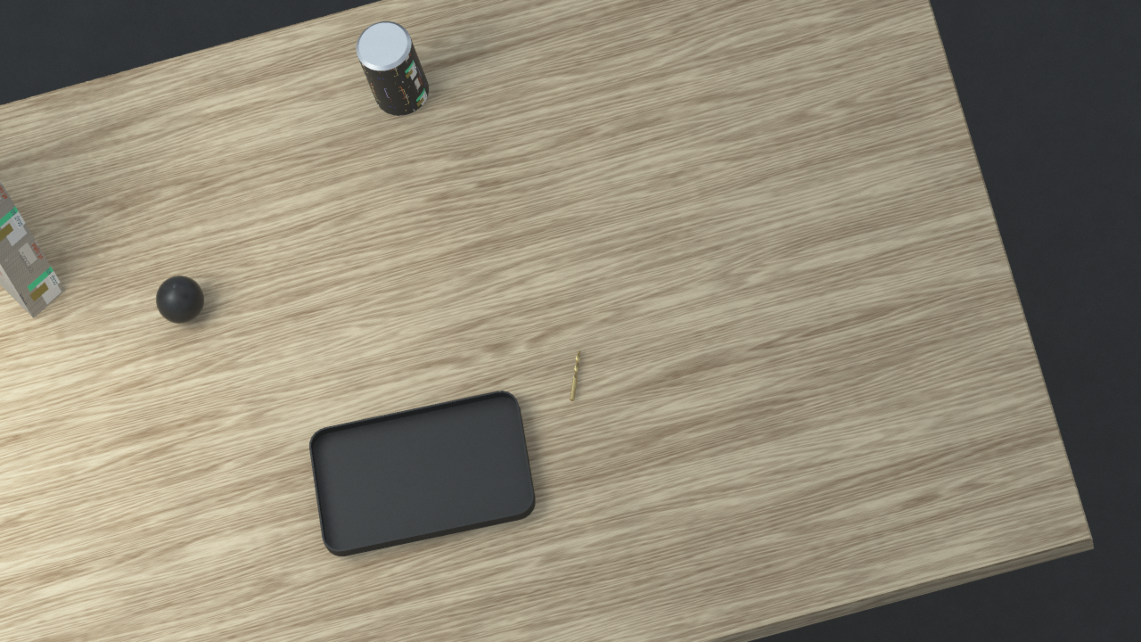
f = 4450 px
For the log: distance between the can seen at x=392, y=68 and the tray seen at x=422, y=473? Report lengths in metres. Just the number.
0.48
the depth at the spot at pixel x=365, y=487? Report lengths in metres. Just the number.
5.11
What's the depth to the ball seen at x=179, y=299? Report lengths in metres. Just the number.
5.20
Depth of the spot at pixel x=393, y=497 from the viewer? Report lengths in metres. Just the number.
5.10
